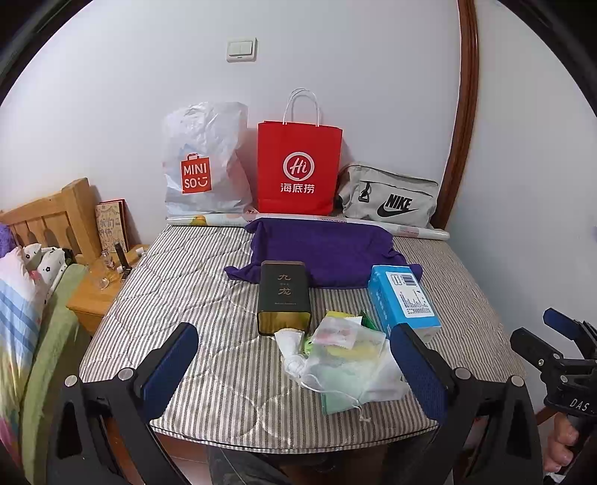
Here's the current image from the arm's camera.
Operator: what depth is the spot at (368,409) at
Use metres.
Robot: 0.261 metres
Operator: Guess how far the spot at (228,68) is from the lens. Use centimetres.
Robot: 48.9 centimetres
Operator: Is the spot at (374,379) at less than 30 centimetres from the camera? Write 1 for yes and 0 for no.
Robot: 1
